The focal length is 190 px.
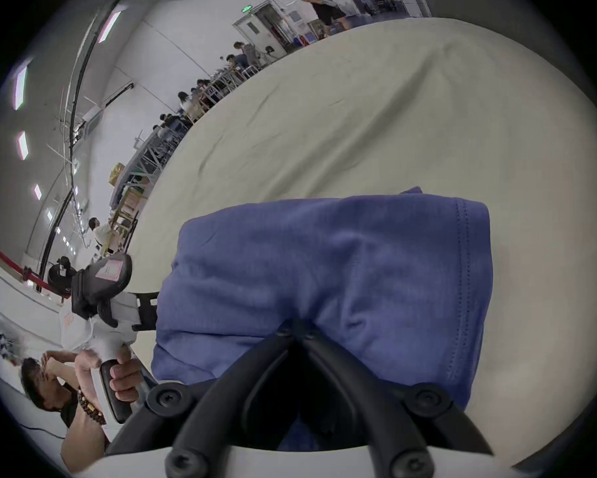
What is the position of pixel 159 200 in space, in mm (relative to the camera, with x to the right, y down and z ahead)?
(-514, -148, 566)

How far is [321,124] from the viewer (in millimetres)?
201

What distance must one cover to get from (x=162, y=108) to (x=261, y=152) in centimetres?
958.0

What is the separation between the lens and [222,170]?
29.8cm

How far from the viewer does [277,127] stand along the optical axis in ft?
0.85

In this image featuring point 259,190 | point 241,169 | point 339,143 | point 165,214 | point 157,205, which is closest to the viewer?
point 339,143

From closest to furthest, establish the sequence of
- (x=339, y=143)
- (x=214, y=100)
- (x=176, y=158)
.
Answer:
1. (x=339, y=143)
2. (x=176, y=158)
3. (x=214, y=100)

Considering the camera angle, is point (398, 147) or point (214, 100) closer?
point (398, 147)

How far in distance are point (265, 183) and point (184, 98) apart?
5.63 meters

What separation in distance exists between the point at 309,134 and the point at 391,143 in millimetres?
101

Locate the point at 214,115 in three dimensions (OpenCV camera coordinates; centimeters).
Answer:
(-40.4, -59.5, 72.1)

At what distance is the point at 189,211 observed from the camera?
12.18 inches

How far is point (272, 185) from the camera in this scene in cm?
19.6

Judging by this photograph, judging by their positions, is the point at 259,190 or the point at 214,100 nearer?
the point at 259,190

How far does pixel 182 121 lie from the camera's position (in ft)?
13.65

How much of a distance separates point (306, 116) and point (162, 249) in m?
0.36

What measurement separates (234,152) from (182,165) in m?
0.42

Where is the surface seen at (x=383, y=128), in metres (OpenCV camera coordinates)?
(0.082, -0.107, 0.151)

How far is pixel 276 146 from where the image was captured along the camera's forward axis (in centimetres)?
23.1

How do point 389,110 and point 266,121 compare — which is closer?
point 389,110

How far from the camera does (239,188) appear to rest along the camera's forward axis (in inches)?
9.19

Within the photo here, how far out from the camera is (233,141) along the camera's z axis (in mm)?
340

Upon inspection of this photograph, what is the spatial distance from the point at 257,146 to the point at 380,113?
18.1 cm
